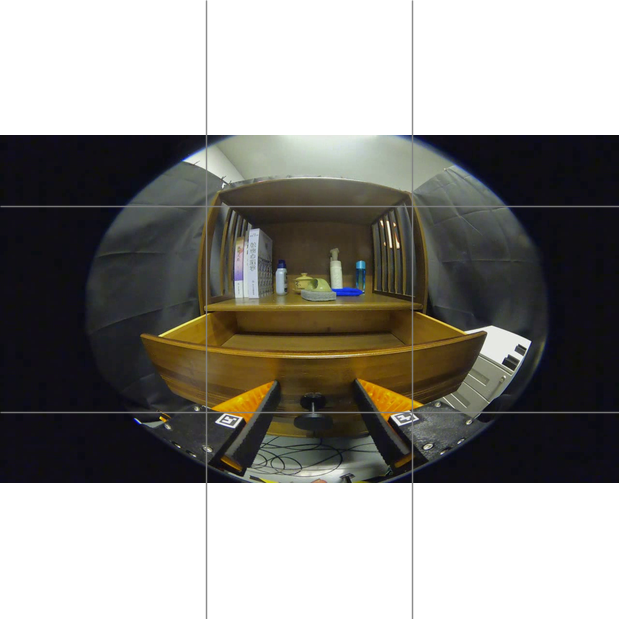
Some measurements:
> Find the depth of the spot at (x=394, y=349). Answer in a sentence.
It's roughly 14 centimetres from the lens.
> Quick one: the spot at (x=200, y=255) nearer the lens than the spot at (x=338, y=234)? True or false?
true
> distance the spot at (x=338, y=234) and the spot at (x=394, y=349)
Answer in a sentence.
I'd say 63 centimetres.
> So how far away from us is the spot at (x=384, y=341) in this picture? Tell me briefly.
Roughly 40 centimetres from the viewpoint.
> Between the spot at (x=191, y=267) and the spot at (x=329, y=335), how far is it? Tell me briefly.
Roughly 95 centimetres.
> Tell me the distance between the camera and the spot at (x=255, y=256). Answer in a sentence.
It's about 42 centimetres away.
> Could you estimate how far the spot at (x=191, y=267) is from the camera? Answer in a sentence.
The spot at (x=191, y=267) sits about 73 centimetres away.
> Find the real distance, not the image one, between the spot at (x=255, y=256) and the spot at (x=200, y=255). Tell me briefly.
Estimated: 17 centimetres.
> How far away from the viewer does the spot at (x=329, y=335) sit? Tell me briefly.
Approximately 45 centimetres.
